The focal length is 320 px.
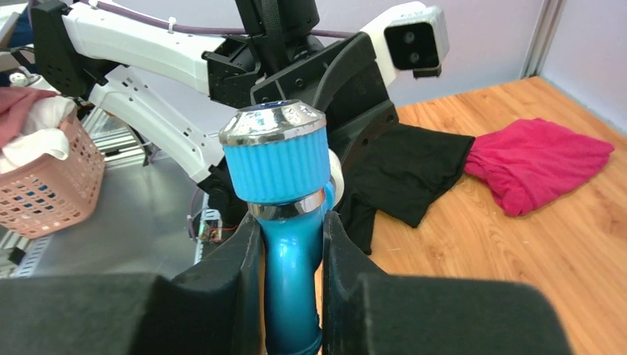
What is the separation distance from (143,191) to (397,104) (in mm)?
660

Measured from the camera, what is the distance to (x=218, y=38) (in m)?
0.357

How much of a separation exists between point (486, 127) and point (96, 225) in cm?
86.5

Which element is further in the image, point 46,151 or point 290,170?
point 46,151

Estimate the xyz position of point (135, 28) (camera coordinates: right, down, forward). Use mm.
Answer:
(-198, -167, 357)

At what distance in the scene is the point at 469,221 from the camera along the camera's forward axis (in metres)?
0.530

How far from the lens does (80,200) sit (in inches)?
25.95

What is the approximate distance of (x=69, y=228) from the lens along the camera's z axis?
67.8cm

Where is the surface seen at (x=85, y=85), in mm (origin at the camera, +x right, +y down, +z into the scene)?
(-297, -119, 415)

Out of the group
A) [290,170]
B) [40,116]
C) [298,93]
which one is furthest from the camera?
[40,116]

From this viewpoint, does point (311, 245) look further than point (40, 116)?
No

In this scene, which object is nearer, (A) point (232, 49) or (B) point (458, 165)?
(A) point (232, 49)

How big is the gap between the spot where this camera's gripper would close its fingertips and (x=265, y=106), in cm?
5.9

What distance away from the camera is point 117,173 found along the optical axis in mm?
795

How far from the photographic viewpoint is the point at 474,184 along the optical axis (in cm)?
58.2

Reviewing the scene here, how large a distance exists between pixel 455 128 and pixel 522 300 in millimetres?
741

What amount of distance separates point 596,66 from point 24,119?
116.8cm

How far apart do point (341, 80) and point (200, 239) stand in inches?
18.51

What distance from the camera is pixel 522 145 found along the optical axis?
605 millimetres

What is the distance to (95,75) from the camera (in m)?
0.412

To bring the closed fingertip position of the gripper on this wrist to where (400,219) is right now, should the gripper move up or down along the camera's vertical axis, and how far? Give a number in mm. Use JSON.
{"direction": "down", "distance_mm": 55}

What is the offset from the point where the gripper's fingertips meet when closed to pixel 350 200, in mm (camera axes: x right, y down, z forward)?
(79, 25, 432)

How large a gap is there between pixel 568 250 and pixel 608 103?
0.392 m

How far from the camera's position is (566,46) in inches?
28.37

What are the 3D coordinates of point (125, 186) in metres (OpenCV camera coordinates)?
(-0.440, 0.026, 0.751)

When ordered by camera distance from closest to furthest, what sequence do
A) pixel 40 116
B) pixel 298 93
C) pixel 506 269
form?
pixel 298 93 < pixel 506 269 < pixel 40 116

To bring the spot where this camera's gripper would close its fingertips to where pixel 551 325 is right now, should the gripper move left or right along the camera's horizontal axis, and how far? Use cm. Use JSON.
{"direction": "right", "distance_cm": 3.0}
